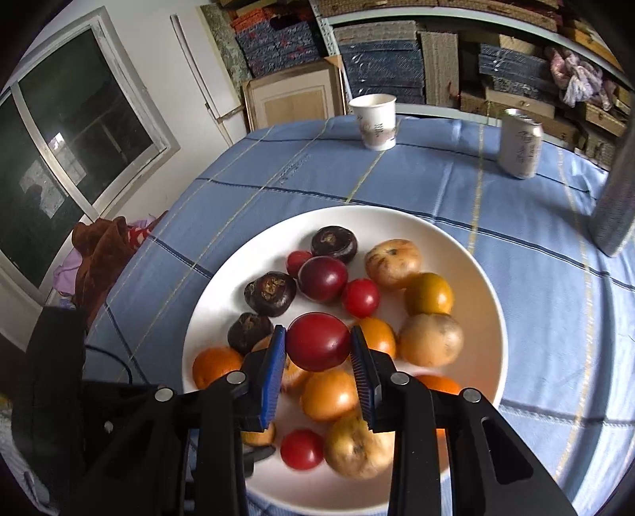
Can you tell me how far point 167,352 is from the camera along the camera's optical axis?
9.38 inches

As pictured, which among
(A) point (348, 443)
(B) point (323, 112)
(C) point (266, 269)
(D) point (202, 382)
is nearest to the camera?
(A) point (348, 443)

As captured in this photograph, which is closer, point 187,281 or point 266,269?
point 266,269

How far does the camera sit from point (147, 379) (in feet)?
0.730

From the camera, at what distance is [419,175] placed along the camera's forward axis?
0.291 meters

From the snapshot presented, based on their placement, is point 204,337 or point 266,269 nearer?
point 204,337

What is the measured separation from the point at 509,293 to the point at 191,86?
5.118ft

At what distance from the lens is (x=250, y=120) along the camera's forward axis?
49.99 inches

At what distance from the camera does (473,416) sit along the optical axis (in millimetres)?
56

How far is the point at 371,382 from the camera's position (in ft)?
0.256

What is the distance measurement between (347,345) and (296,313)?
10.3 centimetres

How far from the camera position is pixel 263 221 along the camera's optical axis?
0.318 meters

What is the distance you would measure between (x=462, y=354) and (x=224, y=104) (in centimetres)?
160.8

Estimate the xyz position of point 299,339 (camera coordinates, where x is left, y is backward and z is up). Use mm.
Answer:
(9, -111, -32)

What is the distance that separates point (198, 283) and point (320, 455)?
0.248 metres

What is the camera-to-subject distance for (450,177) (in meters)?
0.275

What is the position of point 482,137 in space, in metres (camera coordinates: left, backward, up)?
(-0.279, -0.304, 0.229)

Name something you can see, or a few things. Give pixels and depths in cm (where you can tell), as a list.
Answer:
- red tomato (318, 341): 10.9 cm
- plate (488, 310): 14.1 cm
- drink can (520, 143)
- paper cup (375, 121): 30.9 cm
